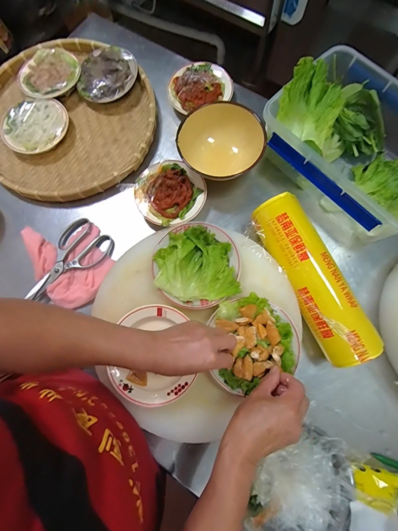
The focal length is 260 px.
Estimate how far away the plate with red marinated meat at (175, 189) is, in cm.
57.6
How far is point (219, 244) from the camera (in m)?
0.44
